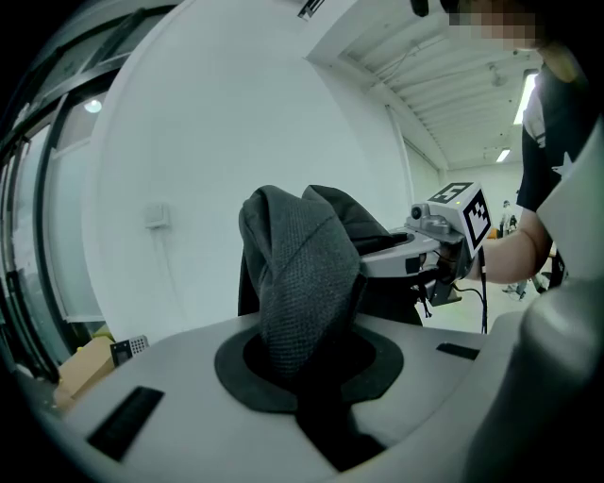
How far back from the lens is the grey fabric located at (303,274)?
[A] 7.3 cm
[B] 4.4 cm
[A] 7.3 cm
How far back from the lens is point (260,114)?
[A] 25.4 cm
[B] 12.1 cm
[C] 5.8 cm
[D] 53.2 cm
[D] 53.2 cm
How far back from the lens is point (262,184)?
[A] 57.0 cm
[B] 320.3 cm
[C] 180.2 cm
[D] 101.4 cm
[A] 57.0 cm
